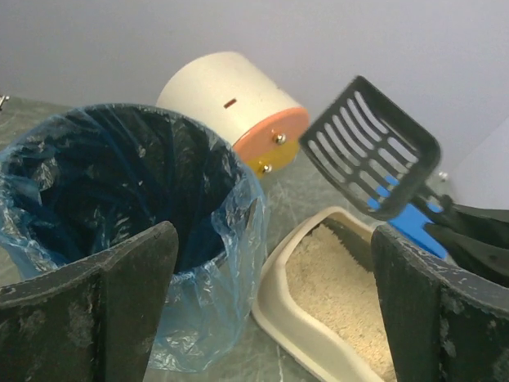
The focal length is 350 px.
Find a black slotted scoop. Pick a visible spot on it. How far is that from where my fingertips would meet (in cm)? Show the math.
Where the fingertips would meet: at (272, 229), depth ≈ 14.9 cm
Black slotted scoop: at (371, 149), depth ≈ 34.7 cm
Ahead = object depth − fingertip depth = 34.7 − 14.9 = 19.8 cm
Right of the fingertips ≈ 8.9 cm
Down from the fingertips ≈ -5.5 cm
Straight-line distance = √(ahead² + right² + down²) = √(19.8² + 8.9² + (-5.5)²) = 22.4 cm
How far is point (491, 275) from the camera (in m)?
0.27
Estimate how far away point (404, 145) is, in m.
0.35
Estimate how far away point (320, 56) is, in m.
0.73
